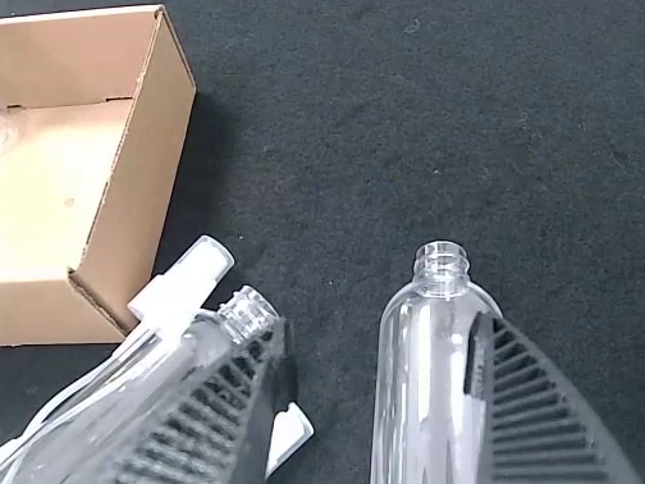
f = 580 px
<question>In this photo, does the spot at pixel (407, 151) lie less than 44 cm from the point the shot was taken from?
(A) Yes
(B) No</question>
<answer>(A) Yes</answer>
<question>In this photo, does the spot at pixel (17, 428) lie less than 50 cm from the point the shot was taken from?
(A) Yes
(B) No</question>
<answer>(A) Yes</answer>
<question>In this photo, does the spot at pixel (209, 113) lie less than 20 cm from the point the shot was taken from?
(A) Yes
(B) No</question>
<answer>(B) No</answer>
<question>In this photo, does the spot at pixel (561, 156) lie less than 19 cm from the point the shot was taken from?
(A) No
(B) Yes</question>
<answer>(A) No</answer>
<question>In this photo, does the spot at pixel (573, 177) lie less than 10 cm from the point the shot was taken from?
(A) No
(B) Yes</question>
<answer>(A) No</answer>
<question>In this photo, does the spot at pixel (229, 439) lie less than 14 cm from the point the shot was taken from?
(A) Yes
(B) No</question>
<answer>(A) Yes</answer>
